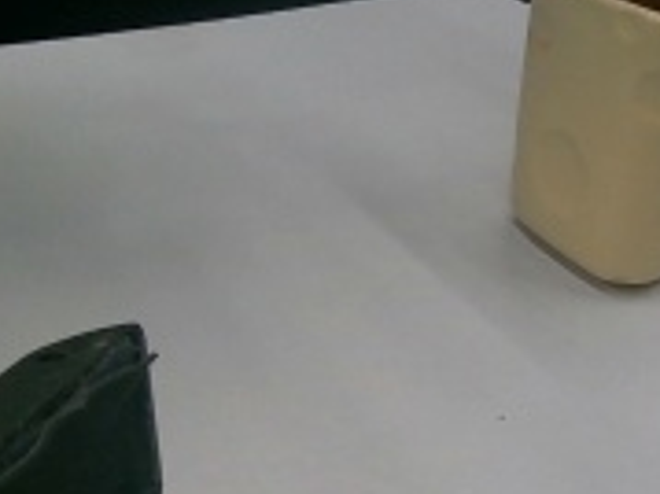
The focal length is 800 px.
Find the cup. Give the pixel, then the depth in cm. <650, 119>, 26.4cm
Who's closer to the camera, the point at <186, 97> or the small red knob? No small red knob in this image
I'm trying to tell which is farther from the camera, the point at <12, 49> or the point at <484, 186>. The point at <12, 49>
